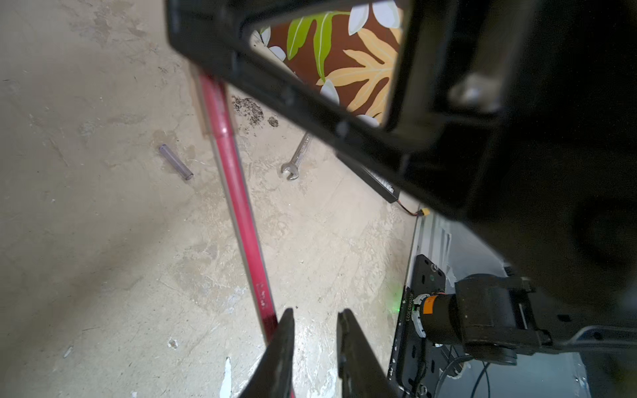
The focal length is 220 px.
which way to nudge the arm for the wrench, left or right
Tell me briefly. For alignment with the wrench, the direction of travel is left.
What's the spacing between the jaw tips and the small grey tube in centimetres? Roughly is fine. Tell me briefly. Distance from the claw tips to the small grey tube is estimated at 26 centimeters.
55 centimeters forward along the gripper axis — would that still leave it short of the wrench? No.
